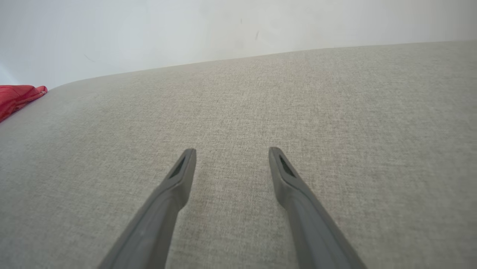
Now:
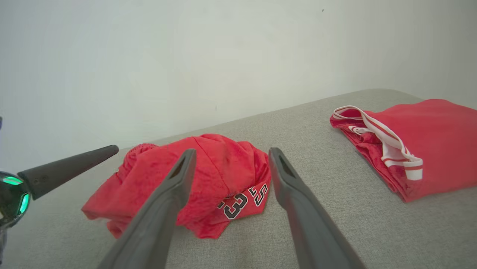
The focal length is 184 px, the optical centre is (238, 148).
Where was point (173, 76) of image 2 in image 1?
out of view
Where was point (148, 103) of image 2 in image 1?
[163, 10]
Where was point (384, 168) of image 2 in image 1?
out of view
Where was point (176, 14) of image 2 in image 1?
out of view
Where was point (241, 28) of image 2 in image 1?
out of view
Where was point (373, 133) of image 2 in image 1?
out of view
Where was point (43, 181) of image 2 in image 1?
moved
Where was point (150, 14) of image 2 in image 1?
out of view
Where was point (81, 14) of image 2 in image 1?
out of view
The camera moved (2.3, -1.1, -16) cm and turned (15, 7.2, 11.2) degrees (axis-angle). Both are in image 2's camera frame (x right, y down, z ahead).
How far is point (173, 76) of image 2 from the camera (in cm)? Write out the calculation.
Match in image 1: out of view, so can't triangulate
Depth by eye ≈ 58.8 cm
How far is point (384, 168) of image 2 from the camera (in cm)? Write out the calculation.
Match in image 1: out of view, so can't triangulate
Depth by eye ≈ 20.9 cm
